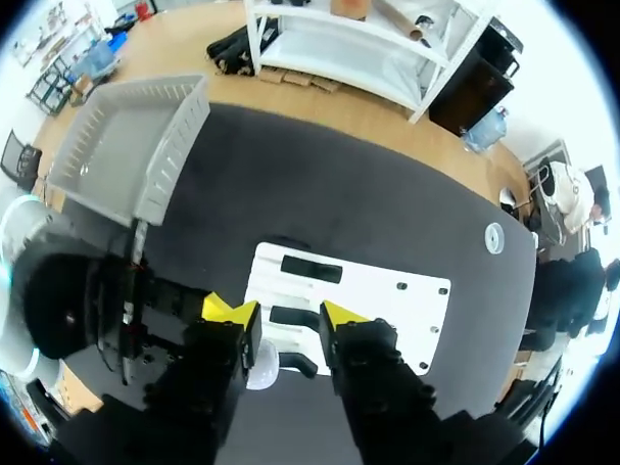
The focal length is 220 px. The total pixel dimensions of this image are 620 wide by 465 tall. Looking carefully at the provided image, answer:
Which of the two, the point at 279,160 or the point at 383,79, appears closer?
the point at 279,160

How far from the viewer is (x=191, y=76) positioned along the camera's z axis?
0.227 meters

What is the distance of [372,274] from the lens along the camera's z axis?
0.273 m

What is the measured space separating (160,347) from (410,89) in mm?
1663

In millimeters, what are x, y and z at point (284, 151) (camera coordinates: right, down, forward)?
(-36, -117, 298)

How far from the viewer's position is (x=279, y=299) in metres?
0.256

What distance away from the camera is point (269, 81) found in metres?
1.188

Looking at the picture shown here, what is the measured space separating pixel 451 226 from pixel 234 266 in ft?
1.126

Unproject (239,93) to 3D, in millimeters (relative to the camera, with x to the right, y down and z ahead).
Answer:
(-458, -928, 1168)

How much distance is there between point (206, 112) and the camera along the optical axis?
29.2cm

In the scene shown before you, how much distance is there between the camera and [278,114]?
0.310m

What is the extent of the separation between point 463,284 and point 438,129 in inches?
57.84

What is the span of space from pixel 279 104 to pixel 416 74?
3.587 feet

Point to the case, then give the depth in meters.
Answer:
[260,365], 0.108 meters

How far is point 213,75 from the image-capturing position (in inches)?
46.25

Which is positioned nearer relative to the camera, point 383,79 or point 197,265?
point 197,265

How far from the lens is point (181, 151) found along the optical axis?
0.855 ft

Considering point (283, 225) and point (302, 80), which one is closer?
point (283, 225)
